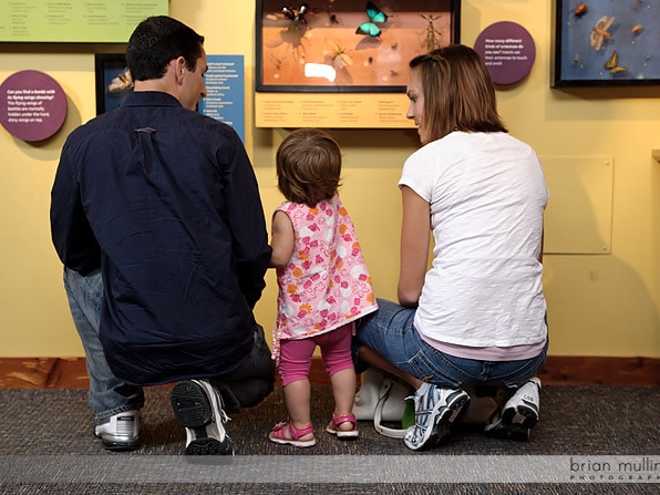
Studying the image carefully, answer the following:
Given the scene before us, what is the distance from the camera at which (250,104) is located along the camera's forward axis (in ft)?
9.54

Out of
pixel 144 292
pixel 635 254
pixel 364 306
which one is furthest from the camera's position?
pixel 635 254

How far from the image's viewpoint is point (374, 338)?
99.0 inches

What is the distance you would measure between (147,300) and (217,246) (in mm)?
207

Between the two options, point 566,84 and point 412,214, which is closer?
point 412,214

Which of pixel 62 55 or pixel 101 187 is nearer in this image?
pixel 101 187

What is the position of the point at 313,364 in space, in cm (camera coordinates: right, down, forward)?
(-5, 39, 302)

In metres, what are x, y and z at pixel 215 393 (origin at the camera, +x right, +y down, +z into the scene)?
(-0.28, 0.36, 2.22)

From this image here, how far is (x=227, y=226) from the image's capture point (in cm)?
222

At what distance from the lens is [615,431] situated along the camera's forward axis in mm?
2561

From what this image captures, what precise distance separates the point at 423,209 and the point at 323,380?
89 cm

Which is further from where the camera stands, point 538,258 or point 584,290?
point 584,290

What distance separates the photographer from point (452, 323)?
2.31 m

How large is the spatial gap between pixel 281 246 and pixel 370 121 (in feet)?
2.04

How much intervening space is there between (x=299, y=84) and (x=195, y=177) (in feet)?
2.70

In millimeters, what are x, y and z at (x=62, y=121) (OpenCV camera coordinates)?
(-857, -405, 2865)

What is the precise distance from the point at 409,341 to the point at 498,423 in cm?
35

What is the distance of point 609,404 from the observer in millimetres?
2817

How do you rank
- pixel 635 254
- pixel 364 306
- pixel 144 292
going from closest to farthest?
pixel 144 292 < pixel 364 306 < pixel 635 254

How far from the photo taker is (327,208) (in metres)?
2.47

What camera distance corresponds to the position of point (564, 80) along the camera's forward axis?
286cm

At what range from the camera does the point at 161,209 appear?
83.0 inches

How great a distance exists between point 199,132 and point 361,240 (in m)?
0.95
